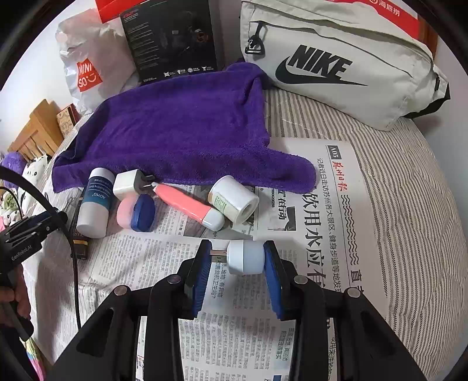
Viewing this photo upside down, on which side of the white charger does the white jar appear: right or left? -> Left
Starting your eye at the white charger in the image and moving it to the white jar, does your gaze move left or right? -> Right
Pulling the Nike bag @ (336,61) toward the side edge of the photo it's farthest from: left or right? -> Left
